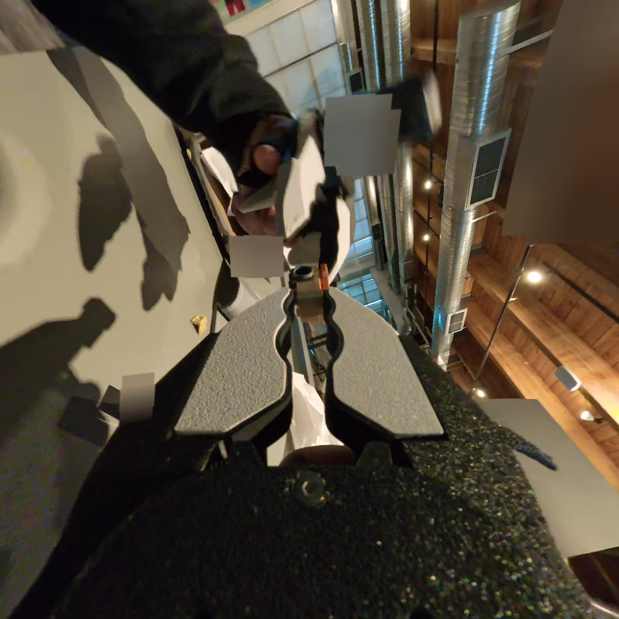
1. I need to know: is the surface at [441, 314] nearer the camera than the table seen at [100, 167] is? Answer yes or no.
No
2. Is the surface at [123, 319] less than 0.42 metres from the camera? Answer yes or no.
Yes
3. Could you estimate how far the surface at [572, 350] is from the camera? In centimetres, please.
About 298.2 centimetres
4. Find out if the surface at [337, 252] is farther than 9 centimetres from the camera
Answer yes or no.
Yes
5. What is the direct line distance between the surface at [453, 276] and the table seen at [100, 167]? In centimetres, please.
About 434.9 centimetres
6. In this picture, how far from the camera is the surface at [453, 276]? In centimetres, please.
About 388.0 centimetres
